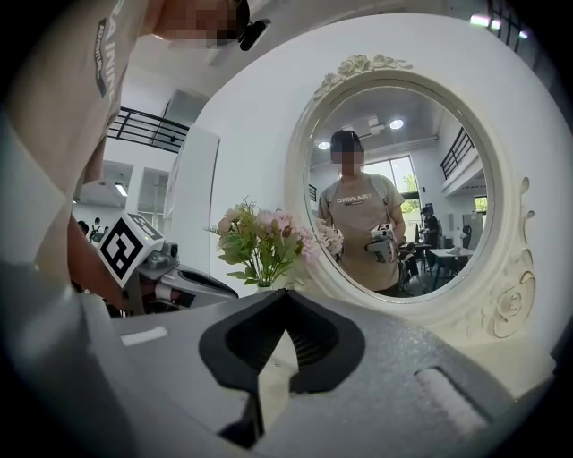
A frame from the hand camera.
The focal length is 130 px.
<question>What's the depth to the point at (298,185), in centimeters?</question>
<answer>35.6</answer>
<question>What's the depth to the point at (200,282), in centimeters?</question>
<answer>17.9</answer>
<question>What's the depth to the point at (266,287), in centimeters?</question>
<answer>28.6</answer>
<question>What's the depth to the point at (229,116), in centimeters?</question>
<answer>85.6</answer>
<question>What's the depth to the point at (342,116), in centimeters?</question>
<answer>32.0</answer>
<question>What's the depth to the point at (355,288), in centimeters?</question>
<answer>26.2</answer>
